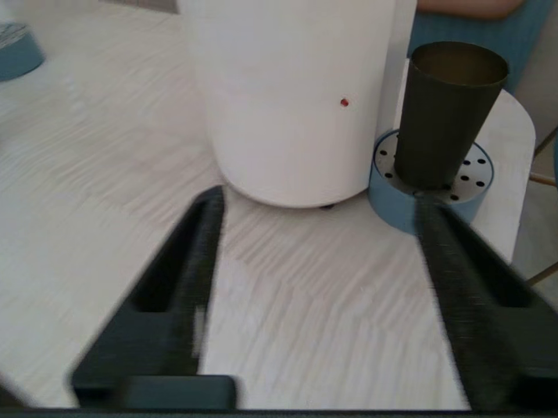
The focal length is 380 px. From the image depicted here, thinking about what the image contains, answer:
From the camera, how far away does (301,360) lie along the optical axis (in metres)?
0.306

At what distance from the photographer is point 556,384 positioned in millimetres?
69

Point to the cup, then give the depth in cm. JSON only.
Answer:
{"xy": [447, 116], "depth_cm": 29.5}

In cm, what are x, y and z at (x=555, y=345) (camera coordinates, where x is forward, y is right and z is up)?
(7.4, 5.6, -2.8)

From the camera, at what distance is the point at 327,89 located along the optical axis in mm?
300

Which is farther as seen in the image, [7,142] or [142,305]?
[7,142]

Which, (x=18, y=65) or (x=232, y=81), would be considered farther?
(x=18, y=65)

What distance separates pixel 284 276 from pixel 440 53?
0.244 m

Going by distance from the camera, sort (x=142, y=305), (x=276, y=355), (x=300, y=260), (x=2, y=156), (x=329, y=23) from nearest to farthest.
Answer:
(x=142, y=305) < (x=329, y=23) < (x=276, y=355) < (x=300, y=260) < (x=2, y=156)

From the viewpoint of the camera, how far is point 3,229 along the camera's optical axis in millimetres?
432

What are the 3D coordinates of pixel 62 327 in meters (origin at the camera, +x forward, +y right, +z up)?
(0.343, -0.197, -0.108)

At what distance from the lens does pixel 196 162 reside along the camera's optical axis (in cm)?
48.6

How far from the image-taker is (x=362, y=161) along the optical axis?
37.3 cm

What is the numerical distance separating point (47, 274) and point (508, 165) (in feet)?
1.741

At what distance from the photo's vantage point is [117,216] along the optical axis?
0.432m

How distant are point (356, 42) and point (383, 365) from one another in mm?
252

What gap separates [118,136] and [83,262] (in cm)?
21.7

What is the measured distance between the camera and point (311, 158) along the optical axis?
34.9 cm
